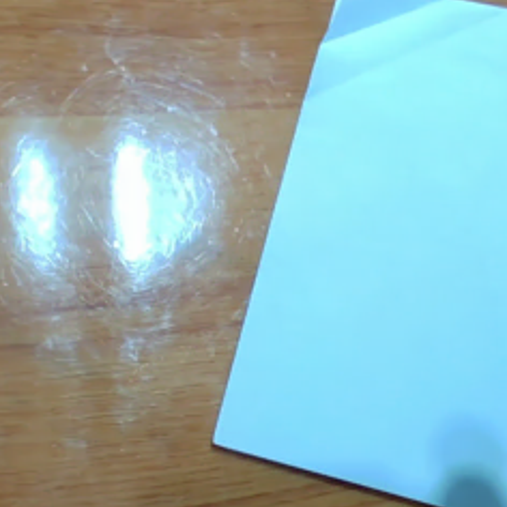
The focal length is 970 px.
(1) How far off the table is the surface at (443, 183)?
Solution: approx. 0.0 in
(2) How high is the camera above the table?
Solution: approx. 16.7 in
